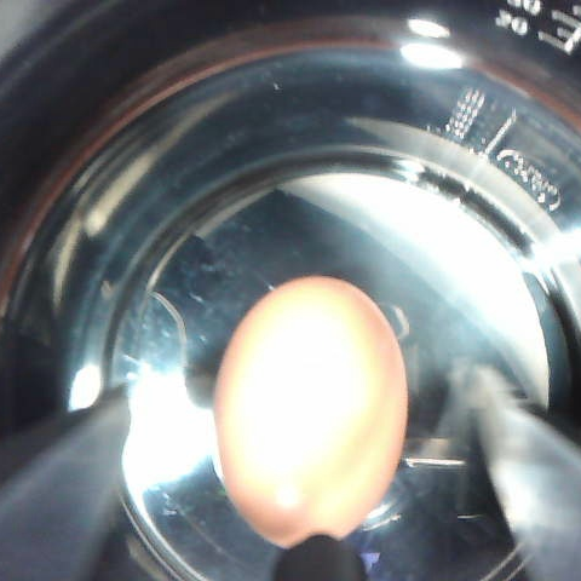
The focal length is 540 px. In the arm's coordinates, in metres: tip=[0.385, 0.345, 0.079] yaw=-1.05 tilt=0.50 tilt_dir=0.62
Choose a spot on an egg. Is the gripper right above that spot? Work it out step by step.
Egg: at (311, 406)
Where the gripper would land: (311, 394)
Offset right in the image ~ 0.001 m
Offset up in the image ~ 0.000 m
Image right, in the arm's axes = (cos(yaw), sin(yaw)) = (cos(-1.05), sin(-1.05)) = (0.498, -0.867)
Image up, in the arm's axes = (-sin(yaw), cos(yaw)) = (0.867, 0.498)
Move = offset right * image right + offset up * image up = 0.001 * (0.498, -0.867) + 0.000 * (0.867, 0.498) = (0.000, -0.001) m
Target = tip + move = (0.385, 0.345) + (0.000, -0.001) = (0.385, 0.344) m
Length of the move = sqrt(0.000**2 + (-0.001)**2) = 0.001 m
Lined up (within 0.02 m)? 0.001 < 0.02, so yes
